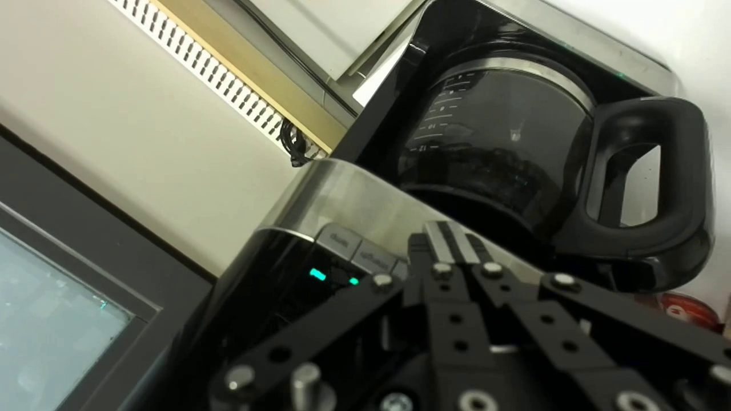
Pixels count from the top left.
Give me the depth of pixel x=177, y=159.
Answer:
50.5 cm, roughly.
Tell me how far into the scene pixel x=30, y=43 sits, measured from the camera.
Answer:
Pixel x=30, y=43 sits about 44.4 cm away.
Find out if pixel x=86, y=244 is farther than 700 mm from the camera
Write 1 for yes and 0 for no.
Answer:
0
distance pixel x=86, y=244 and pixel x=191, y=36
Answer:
It comes to 24.9 cm.
